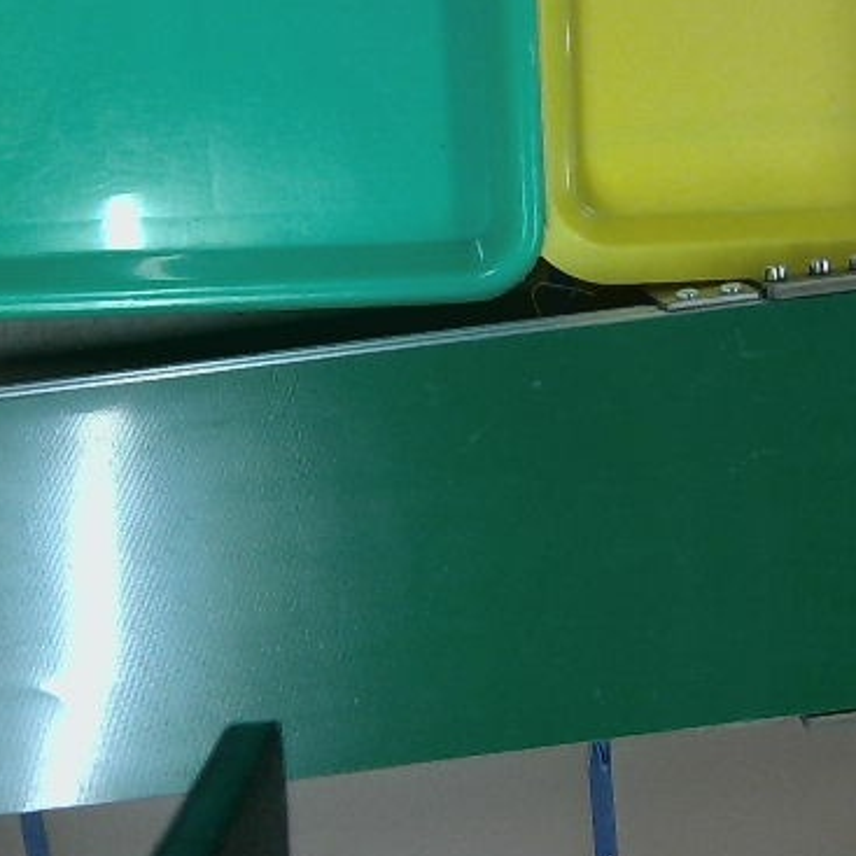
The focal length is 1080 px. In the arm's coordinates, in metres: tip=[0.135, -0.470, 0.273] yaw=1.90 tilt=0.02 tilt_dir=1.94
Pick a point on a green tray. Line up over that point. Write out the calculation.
Green tray: pixel (183, 47)
Where the gripper would land: (553, 452)
Offset right in the picture ≈ -0.134 m
Offset up in the picture ≈ 0.145 m
Picture right, in the arm's axes = (cos(yaw), sin(yaw)) = (cos(1.90), sin(1.90)) = (-0.323, 0.946)
Picture up, in the arm's axes = (-sin(yaw), cos(yaw)) = (-0.946, -0.323)
Move = offset right × picture right + offset up × picture up = -0.134 × (-0.323, 0.946) + 0.145 × (-0.946, -0.323) = (-0.094, -0.174) m
Goal = tip + move = (0.135, -0.470) + (-0.094, -0.174) = (0.041, -0.644) m
Distance to move = √((-0.094)² + (-0.174)²) = 0.198 m
Lined up before the move (within 0.02 m)? 0.198 ≥ 0.02, so no
